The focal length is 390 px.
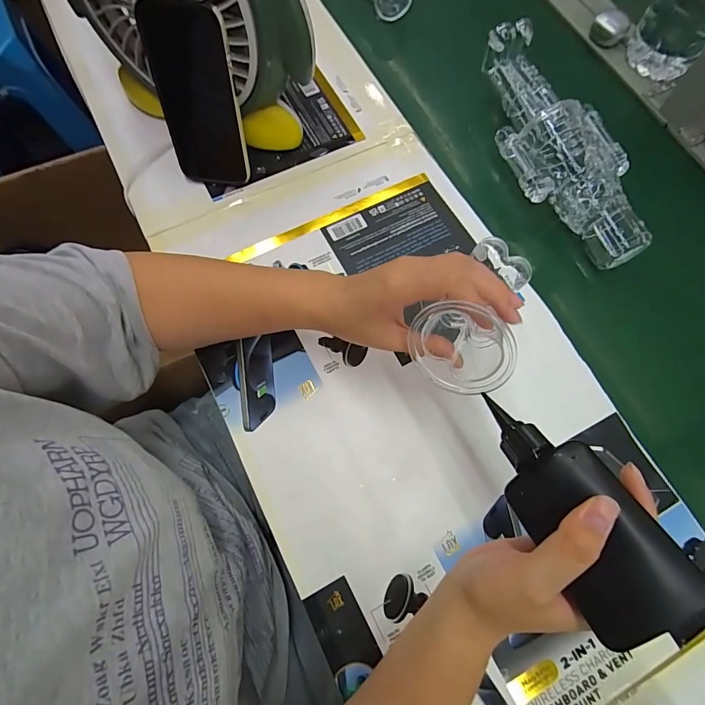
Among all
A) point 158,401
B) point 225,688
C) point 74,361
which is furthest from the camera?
point 158,401

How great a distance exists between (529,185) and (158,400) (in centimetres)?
52.0

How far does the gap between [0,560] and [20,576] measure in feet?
0.04

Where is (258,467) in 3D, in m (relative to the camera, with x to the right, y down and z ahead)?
(-0.084, 0.105, 0.354)

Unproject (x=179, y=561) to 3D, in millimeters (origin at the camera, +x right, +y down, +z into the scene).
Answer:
(-118, 143, 266)

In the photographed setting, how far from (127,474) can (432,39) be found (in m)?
0.89

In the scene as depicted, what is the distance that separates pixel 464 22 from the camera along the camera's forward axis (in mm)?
739

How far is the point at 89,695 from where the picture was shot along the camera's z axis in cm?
19.1

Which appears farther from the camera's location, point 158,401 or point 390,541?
point 158,401

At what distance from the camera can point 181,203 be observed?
0.46 metres

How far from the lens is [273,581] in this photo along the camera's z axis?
0.42 metres

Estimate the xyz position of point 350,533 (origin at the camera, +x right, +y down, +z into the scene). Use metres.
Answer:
(-0.001, 0.158, 0.331)

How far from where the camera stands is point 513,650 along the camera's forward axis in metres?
0.30

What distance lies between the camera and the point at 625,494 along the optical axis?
0.612ft

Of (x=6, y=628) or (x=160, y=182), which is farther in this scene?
(x=160, y=182)

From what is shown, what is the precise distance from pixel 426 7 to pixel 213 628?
3.170 ft

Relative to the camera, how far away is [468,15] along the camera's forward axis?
2.395 ft

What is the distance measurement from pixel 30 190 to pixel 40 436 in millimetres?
598

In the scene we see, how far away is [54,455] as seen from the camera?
0.800 ft

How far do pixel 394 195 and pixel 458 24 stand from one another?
52.8cm

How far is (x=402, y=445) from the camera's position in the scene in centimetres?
35.7

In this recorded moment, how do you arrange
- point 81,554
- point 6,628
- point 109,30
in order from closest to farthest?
point 6,628 < point 81,554 < point 109,30

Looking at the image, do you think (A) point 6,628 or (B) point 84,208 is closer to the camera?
(A) point 6,628
